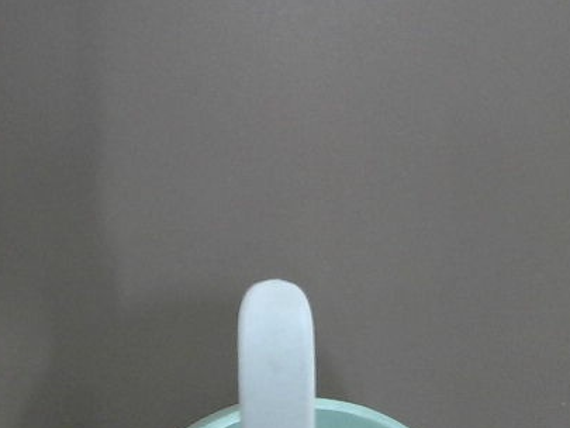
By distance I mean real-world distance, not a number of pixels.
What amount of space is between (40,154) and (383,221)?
0.141m

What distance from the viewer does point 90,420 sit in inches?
9.43

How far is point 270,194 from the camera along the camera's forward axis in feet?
0.866

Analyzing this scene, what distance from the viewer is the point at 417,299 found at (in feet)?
0.927

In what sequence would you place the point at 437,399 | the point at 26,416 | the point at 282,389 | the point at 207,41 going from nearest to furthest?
the point at 282,389 < the point at 26,416 < the point at 207,41 < the point at 437,399

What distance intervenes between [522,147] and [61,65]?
201 mm

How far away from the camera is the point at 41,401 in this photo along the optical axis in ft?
0.769

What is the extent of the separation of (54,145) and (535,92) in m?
0.211

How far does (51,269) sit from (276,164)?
97 millimetres

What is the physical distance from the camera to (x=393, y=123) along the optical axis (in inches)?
11.10

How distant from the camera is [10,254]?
23.3 cm

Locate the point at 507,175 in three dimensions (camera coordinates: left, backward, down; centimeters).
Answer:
(-9.8, -29.8, -1.7)

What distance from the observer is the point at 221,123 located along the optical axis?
0.849 ft

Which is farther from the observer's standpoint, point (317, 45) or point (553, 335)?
point (553, 335)

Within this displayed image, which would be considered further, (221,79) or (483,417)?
(483,417)

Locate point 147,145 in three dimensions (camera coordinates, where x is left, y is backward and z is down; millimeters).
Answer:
(53, -249, -26)

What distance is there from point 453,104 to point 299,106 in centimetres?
7.1

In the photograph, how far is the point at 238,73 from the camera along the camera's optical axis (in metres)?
0.262

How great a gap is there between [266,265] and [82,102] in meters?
0.096

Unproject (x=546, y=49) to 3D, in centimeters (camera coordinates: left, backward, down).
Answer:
(-11.8, -30.6, -7.4)

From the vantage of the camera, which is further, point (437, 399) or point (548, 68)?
point (548, 68)

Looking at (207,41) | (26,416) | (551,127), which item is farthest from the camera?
(551,127)

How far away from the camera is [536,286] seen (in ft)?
0.986
